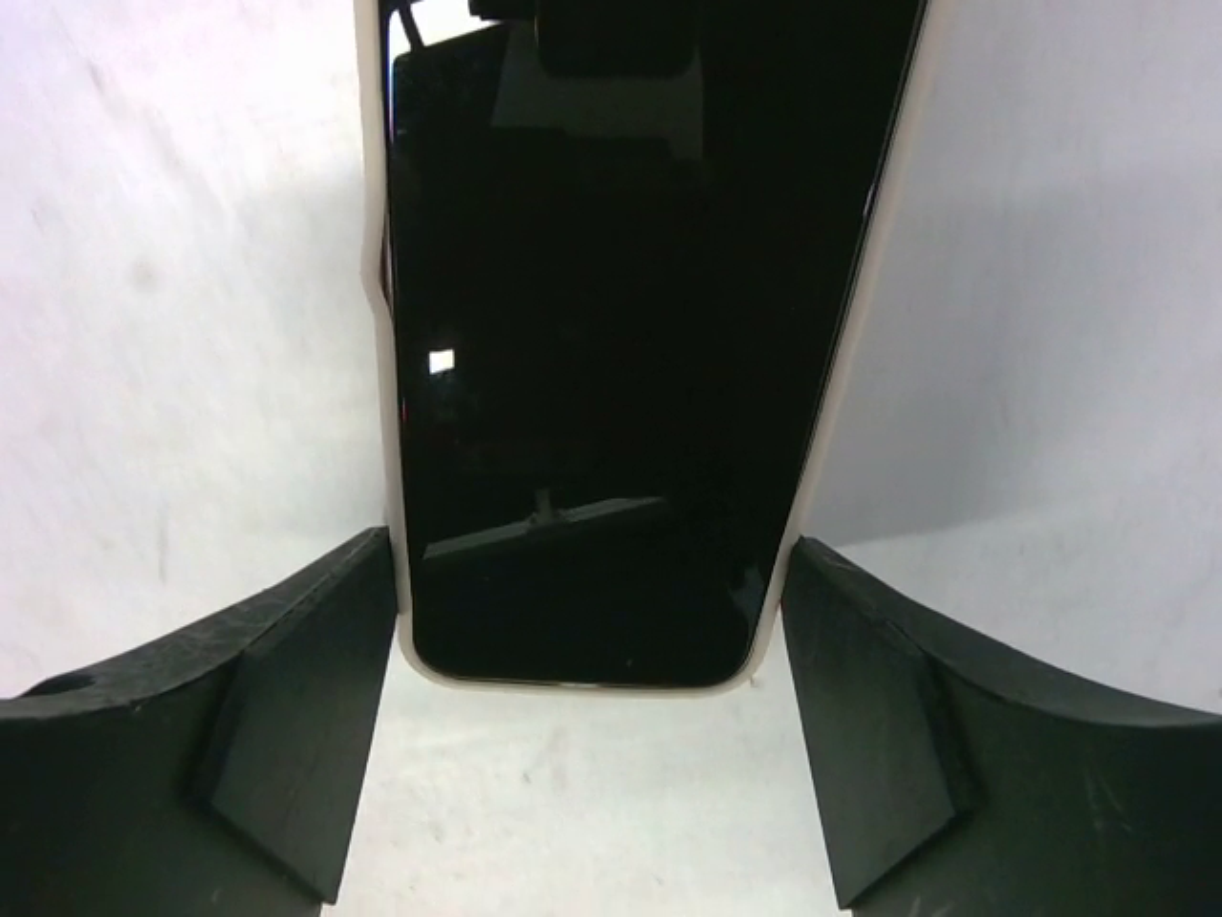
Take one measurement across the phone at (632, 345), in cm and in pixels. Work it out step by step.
Actual size ≈ 7.7 cm
Edges: (379, 345), (852, 345)
Size in the image = 852 - 379 = 473 px
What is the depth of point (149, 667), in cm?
7.8
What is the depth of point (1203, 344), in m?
0.129
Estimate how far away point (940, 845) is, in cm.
7.9
